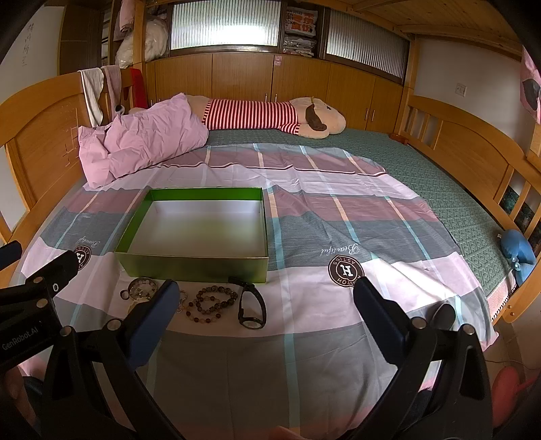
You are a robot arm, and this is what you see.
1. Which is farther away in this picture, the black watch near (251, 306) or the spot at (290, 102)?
spot at (290, 102)
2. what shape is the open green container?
it's rectangular.
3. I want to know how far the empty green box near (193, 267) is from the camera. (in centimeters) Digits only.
32.2
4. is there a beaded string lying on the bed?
yes, there's a brown beaded string on the bed.
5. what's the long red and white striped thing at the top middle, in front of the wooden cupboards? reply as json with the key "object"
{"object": "dog-shaped plush pillow"}
